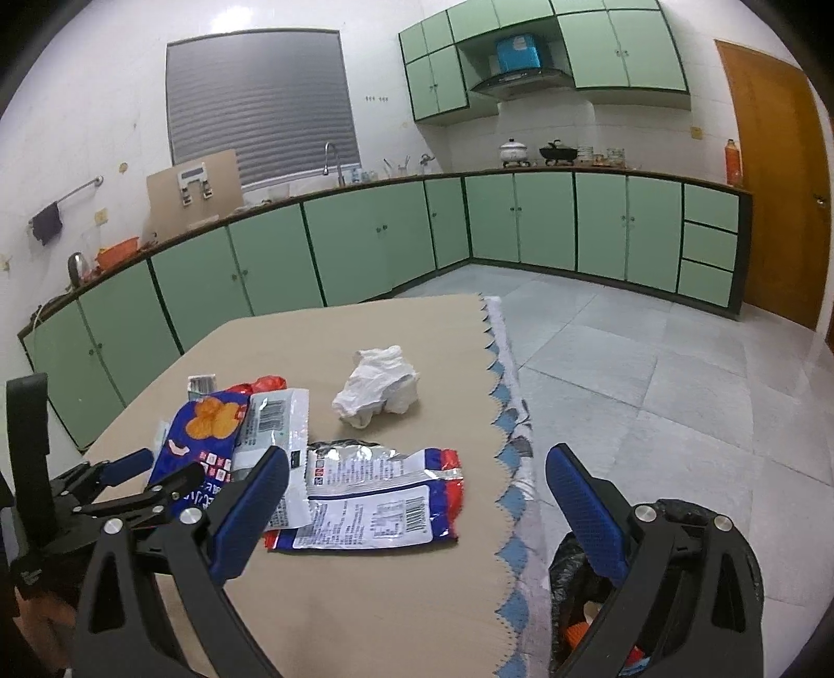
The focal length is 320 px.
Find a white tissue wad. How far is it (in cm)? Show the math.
Pixel: (383, 382)
Edges: (334, 399), (414, 369)
Size in pixels = sqrt((414 - 334)^2 + (399 - 369)^2) = 85 px
Physical size ≈ 7.3 cm
Depth = focal length * physical size / size in pixels = 320 * 7.3 / 85 = 27.5 cm
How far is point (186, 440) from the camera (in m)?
0.193
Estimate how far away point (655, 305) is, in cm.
149.1
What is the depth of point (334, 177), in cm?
202.1
